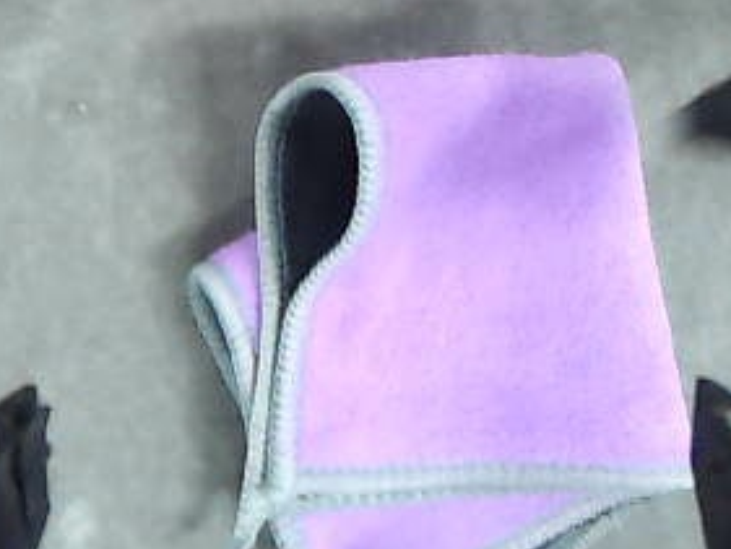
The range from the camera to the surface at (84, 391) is 0.281 m.
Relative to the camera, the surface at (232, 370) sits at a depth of 0.295 m.
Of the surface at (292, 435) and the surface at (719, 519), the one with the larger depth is the surface at (292, 435).
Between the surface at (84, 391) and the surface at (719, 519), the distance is 0.191 m.
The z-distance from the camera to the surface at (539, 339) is 0.323 m.
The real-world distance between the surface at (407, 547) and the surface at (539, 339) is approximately 0.065 m.
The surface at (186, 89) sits 0.295 m from the camera.
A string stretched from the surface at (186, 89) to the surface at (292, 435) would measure 0.089 m.
